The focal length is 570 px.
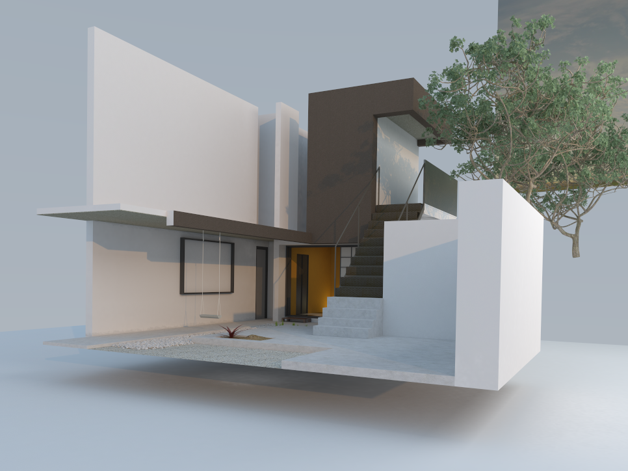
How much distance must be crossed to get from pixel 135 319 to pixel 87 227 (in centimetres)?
212

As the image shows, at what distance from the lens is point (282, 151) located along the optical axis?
15.6 m

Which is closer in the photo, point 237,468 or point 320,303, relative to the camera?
point 237,468

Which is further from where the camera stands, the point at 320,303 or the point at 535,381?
the point at 320,303

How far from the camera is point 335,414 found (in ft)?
25.2

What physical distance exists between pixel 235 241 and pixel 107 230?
425 cm

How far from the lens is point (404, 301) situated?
11023 millimetres

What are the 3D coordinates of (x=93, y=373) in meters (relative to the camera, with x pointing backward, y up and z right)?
(-10.67, -2.59, -4.18)

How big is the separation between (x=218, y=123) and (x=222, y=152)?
688 millimetres

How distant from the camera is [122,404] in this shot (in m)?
8.09

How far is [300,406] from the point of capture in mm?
8139

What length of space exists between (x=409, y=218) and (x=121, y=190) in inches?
249

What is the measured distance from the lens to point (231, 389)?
9314 mm

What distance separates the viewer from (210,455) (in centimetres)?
580

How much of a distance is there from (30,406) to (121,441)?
2.40m

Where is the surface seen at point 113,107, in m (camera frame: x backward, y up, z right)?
(-11.47, 2.47, -3.90)

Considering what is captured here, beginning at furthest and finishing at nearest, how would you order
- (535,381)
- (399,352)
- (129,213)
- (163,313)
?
1. (163,313)
2. (535,381)
3. (129,213)
4. (399,352)

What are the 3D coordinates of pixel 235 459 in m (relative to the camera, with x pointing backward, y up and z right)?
(-5.67, -2.28, -0.81)

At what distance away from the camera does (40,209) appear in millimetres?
9991

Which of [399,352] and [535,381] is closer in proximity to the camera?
[399,352]

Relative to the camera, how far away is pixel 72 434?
650 cm

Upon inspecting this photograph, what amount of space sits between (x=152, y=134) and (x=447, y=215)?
25.9 feet

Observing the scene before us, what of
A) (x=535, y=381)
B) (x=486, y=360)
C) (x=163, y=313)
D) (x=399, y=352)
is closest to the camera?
(x=486, y=360)
